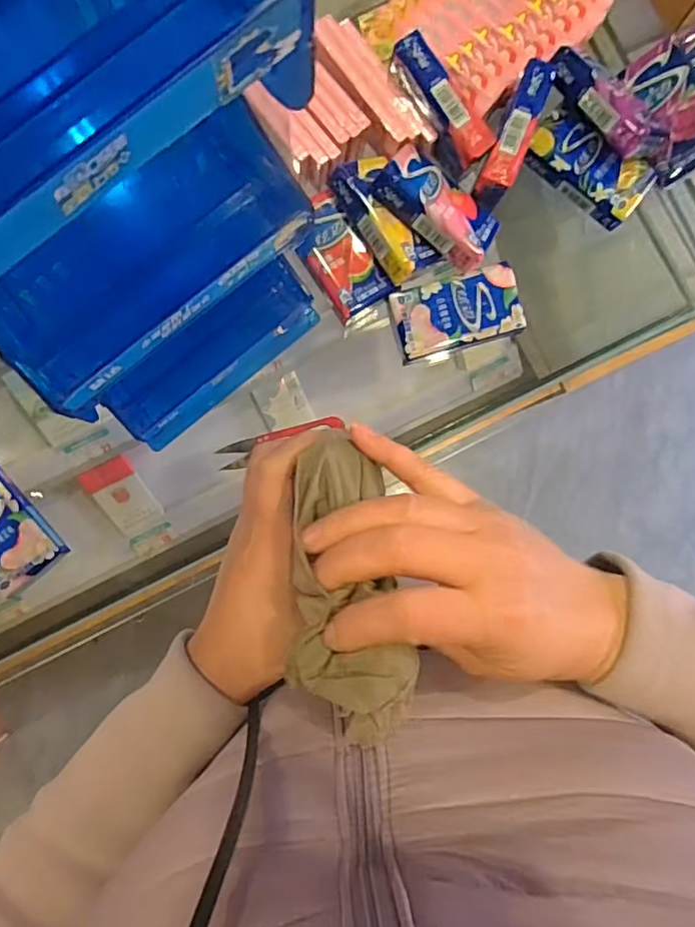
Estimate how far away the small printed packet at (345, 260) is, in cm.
42.0
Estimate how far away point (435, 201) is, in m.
0.398
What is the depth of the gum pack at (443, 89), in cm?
40.1
